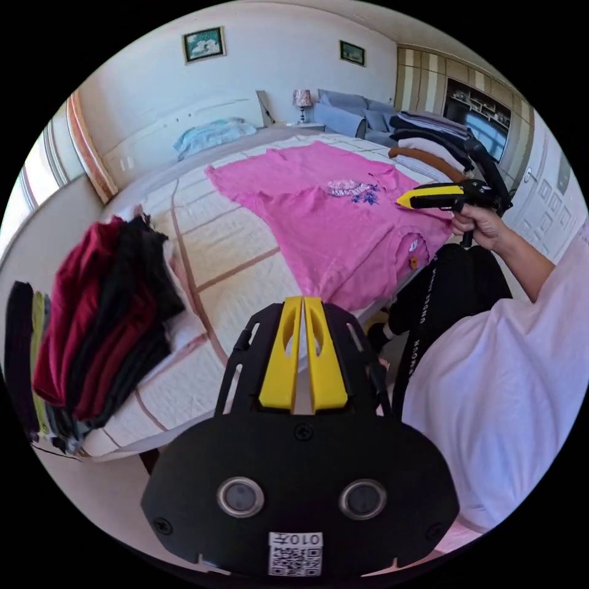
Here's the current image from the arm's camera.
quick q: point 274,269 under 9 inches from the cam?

nope

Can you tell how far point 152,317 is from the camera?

5.9 inches

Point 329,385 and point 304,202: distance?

15.6 inches

